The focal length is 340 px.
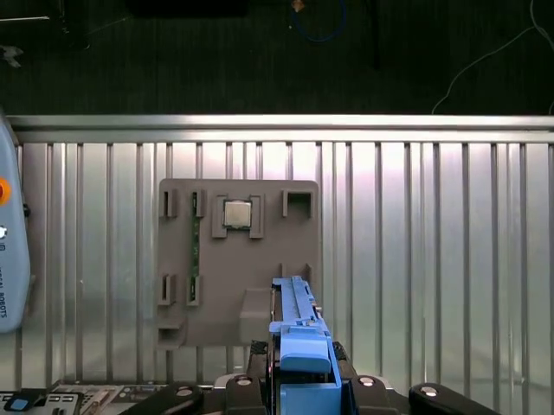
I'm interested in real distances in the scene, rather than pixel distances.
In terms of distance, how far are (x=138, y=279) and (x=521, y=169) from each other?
538mm

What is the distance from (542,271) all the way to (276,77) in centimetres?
106.8

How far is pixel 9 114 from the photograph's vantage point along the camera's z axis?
4.115 ft

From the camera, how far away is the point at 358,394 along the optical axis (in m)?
0.10

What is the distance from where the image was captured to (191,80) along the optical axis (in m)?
1.27

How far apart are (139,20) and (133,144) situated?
1.08m

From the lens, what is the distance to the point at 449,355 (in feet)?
1.50

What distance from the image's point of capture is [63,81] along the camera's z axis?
4.131ft

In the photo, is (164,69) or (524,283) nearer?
(524,283)

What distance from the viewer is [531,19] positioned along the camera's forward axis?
1.32m

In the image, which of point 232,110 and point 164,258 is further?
point 232,110

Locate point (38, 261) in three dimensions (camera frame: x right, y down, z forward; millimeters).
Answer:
(-314, 66, 446)

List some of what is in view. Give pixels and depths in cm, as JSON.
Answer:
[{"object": "disk", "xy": [299, 332], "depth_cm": 13.5}, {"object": "fixture plate", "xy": [238, 259], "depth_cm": 44.3}]

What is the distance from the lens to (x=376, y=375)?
0.45m

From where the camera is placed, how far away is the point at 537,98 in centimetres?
131.4

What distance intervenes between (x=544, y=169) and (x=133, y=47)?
1326mm

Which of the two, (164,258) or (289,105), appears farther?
(289,105)

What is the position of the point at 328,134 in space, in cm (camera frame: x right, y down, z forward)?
(6.8, -10.3, 45.7)
